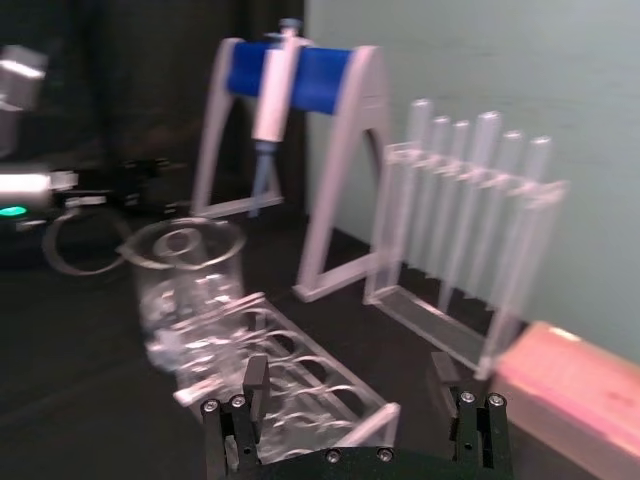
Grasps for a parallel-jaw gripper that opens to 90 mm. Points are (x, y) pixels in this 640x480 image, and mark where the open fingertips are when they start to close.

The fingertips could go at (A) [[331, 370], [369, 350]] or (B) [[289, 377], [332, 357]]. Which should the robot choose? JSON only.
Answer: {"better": "B", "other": "finger_hits_object"}

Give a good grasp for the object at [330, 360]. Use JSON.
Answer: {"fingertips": [[296, 370], [322, 362]]}

